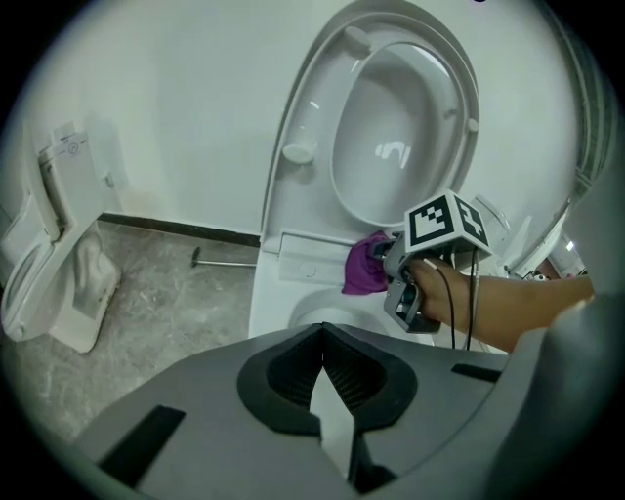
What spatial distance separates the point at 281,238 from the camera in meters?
0.281

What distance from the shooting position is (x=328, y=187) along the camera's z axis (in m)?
0.231

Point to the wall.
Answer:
(176, 107)

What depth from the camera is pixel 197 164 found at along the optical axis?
0.489 meters

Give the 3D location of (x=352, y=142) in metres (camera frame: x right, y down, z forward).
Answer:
(0.062, -0.195, 0.232)

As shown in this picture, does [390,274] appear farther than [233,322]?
No

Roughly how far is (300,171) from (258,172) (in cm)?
46.1

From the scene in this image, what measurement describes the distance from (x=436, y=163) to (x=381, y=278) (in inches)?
11.67

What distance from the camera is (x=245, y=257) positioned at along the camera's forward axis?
2.564 ft

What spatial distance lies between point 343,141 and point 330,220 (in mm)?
148

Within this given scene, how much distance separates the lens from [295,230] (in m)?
0.284

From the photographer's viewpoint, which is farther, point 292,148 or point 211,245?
point 211,245

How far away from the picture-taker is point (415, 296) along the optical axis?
0.162 meters

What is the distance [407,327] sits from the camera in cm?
14.9

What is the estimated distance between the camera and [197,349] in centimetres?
41.9

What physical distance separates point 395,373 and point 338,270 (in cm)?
24.5

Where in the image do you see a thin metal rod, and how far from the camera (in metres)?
(226, 264), 0.708 metres

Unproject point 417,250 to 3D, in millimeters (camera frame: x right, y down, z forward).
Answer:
(109, 1, 145)

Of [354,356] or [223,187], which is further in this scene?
[223,187]
